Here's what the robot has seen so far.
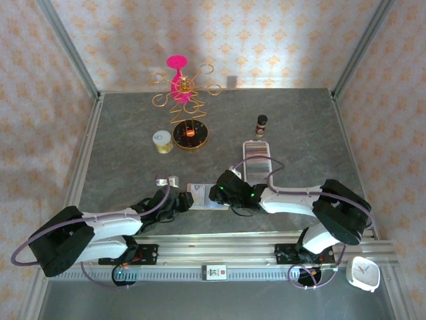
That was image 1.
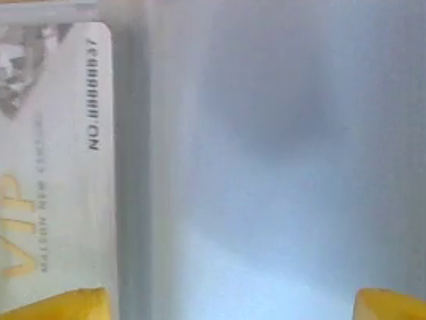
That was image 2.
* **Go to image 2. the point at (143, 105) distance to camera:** 13.0cm
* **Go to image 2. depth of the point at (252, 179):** 11.7cm
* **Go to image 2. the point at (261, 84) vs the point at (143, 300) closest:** the point at (261, 84)
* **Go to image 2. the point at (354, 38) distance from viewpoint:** 10.2cm
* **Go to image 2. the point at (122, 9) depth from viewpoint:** 13.0cm
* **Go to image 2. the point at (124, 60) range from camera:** 13.1cm
